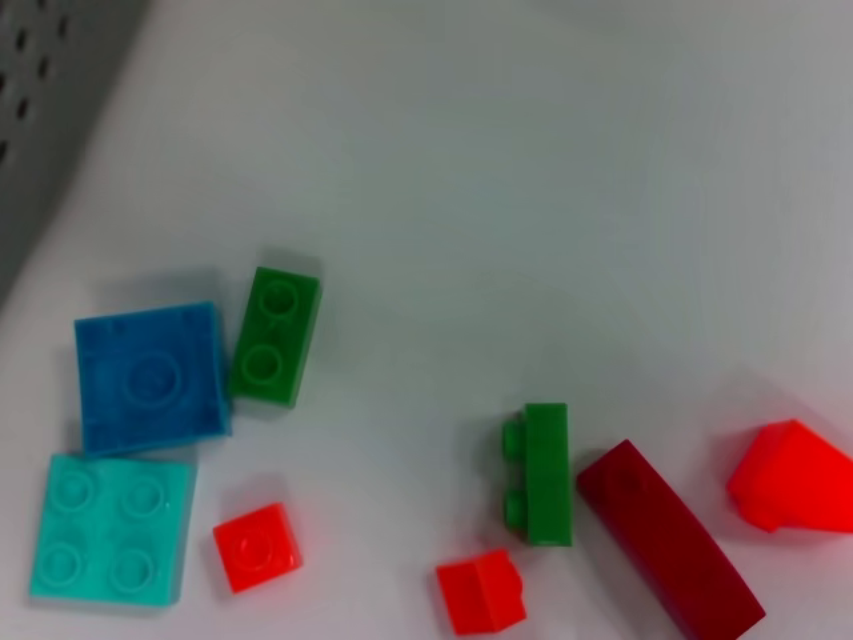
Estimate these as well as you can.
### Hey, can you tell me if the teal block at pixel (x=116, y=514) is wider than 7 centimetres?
no

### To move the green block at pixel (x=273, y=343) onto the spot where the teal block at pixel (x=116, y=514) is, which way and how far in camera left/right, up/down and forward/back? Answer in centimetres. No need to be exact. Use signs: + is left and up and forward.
3, -4, -1

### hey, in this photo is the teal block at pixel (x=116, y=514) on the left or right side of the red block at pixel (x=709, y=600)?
left

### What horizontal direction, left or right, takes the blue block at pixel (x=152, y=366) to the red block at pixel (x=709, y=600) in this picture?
right

